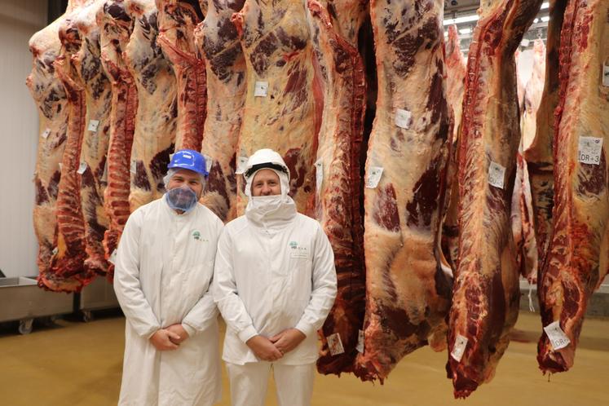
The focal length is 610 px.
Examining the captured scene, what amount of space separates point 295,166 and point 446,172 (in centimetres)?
94

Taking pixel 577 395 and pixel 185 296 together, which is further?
pixel 577 395

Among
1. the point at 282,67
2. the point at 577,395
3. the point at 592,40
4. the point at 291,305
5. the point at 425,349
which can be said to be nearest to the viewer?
the point at 592,40

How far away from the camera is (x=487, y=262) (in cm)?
264

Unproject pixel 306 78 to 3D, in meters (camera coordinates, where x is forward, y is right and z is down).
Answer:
(3.65, 0.01, -0.74)

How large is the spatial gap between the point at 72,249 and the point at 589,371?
4.98 m

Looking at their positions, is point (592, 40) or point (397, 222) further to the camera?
point (397, 222)

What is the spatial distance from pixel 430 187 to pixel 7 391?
4.19m

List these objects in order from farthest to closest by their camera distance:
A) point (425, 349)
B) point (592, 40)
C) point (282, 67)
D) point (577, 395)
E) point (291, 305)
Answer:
point (425, 349) > point (577, 395) > point (282, 67) > point (291, 305) > point (592, 40)

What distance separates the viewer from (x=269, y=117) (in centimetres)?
363

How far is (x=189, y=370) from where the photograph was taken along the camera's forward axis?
3170mm

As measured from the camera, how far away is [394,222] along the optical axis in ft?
9.70

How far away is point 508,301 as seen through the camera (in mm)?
2699

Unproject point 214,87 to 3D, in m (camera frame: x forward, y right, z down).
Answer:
(4.06, -0.59, -0.76)

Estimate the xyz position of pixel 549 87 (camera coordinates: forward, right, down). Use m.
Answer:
(2.81, 1.12, -0.53)

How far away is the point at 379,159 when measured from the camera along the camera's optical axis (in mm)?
2990

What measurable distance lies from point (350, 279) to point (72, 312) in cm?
636

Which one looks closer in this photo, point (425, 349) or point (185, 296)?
point (185, 296)

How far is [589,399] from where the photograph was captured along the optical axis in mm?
4910

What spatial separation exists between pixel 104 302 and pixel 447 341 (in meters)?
6.99

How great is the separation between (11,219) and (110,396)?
5366 mm

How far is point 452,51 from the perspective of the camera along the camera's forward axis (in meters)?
4.61

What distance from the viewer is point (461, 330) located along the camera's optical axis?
105 inches
